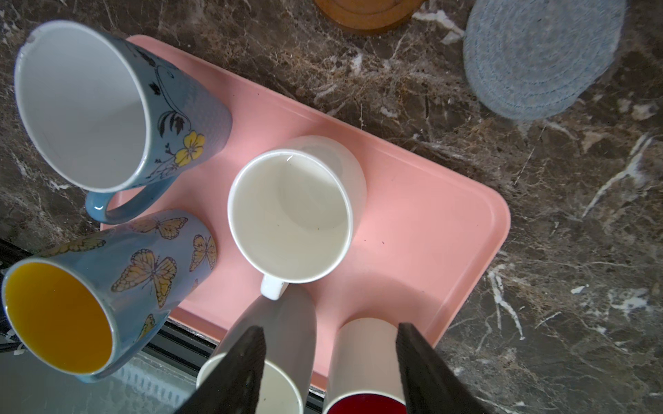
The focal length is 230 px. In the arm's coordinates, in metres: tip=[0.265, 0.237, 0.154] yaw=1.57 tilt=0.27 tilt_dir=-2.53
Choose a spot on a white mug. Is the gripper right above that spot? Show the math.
White mug: pixel (298, 191)
Spot straight below the gripper: (351, 223)
Gap right in the image ≈ -0.052 m
Gap up in the image ≈ 0.029 m
Image right, in the arm's axes = (cos(yaw), sin(yaw)) = (cos(1.57), sin(1.57)) = (0.001, 1.000)
Image up, in the arm's axes = (-sin(yaw), cos(yaw)) = (-1.000, 0.001)
Move = gap right × image right + gap up × image up = -0.052 × (0.001, 1.000) + 0.029 × (-1.000, 0.001) = (-0.029, -0.052) m
Target = tip + move = (0.265, 0.237) + (-0.029, -0.052) = (0.236, 0.185) m
Length of the move = √((-0.029)² + (-0.052)²) = 0.060 m
Lined up (within 0.02 m)? 0.060 ≥ 0.02, so no
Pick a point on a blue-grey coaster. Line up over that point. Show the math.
Blue-grey coaster: pixel (539, 48)
Spot straight below the gripper: (351, 223)
Gap right in the image ≈ 0.139 m
Gap up in the image ≈ 0.136 m
Image right, in the arm's axes = (cos(yaw), sin(yaw)) = (cos(1.57), sin(1.57)) = (0.001, 1.000)
Image up, in the arm's axes = (-sin(yaw), cos(yaw)) = (-1.000, 0.001)
Move = gap right × image right + gap up × image up = 0.139 × (0.001, 1.000) + 0.136 × (-1.000, 0.001) = (-0.136, 0.139) m
Target = tip + move = (0.265, 0.237) + (-0.136, 0.139) = (0.129, 0.376) m
Length of the move = √((-0.136)² + 0.139²) = 0.194 m
Lined up before the move (within 0.02 m)? 0.194 ≥ 0.02, so no
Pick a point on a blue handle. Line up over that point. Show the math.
Blue handle: pixel (97, 200)
Spot straight below the gripper: (351, 223)
Gap right in the image ≈ -0.163 m
Gap up in the image ≈ 0.039 m
Image right, in the arm's axes = (cos(yaw), sin(yaw)) = (cos(1.57), sin(1.57)) = (0.001, 1.000)
Image up, in the arm's axes = (-sin(yaw), cos(yaw)) = (-1.000, 0.001)
Move = gap right × image right + gap up × image up = -0.163 × (0.001, 1.000) + 0.039 × (-1.000, 0.001) = (-0.039, -0.163) m
Target = tip + move = (0.265, 0.237) + (-0.039, -0.163) = (0.226, 0.074) m
Length of the move = √((-0.039)² + (-0.163)²) = 0.168 m
Lined up before the move (within 0.02 m)? 0.168 ≥ 0.02, so no
